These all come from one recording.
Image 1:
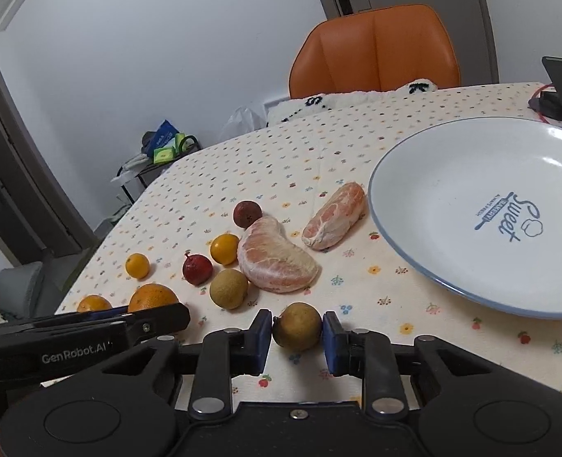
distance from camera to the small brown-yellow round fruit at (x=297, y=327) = 14 centimetres.
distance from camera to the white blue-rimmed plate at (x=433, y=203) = 21 centimetres.
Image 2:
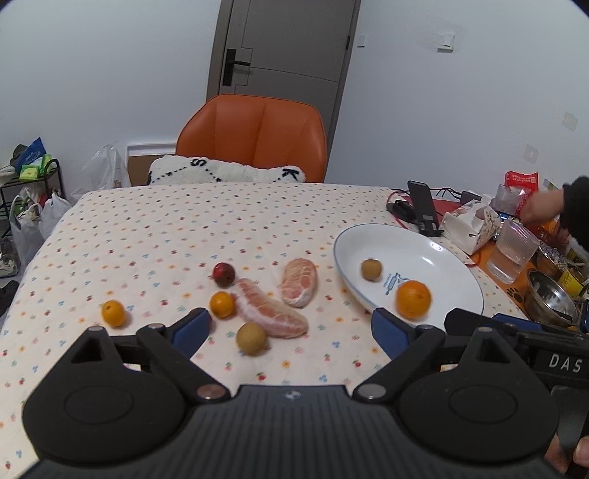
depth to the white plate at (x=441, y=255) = 37 centimetres.
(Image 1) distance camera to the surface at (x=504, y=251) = 15 centimetres.
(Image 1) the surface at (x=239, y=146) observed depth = 50 centimetres.
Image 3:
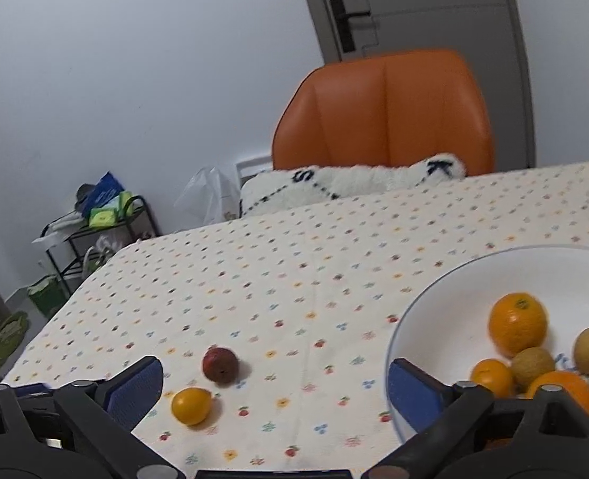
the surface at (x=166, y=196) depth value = 192 centimetres.
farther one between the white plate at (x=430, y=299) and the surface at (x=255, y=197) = The surface at (x=255, y=197).
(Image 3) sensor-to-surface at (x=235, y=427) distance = 23 centimetres.
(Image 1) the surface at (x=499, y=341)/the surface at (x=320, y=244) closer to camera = The surface at (x=499, y=341).
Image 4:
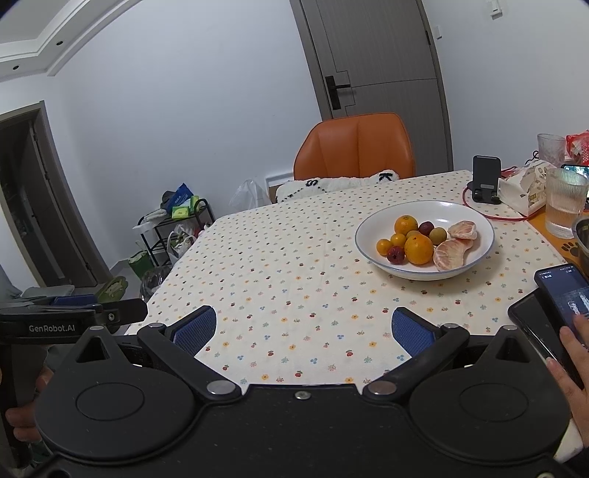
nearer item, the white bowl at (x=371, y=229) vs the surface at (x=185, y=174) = The white bowl at (x=371, y=229).
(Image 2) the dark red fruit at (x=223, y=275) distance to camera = 29 centimetres.
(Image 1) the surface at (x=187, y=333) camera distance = 21 centimetres.
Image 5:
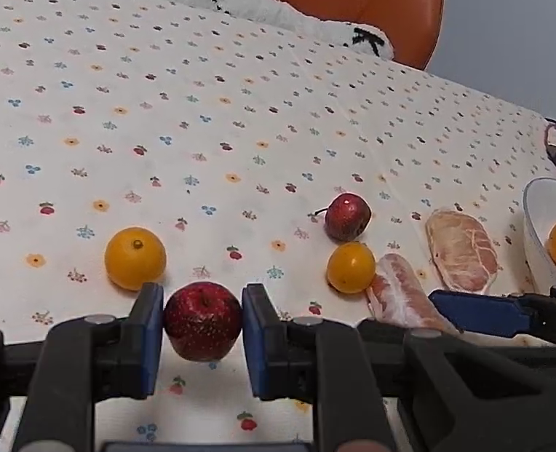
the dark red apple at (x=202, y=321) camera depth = 14 centimetres.
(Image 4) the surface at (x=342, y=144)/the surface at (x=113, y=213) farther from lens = The surface at (x=113, y=213).
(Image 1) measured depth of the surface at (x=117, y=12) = 140 centimetres.
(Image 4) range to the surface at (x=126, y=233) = 236 centimetres.
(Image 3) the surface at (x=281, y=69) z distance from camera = 159 centimetres.
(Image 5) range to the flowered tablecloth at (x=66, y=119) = 28 centimetres.
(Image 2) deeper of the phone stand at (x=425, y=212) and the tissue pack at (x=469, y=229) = The phone stand.
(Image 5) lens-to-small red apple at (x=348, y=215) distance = 29 centimetres.
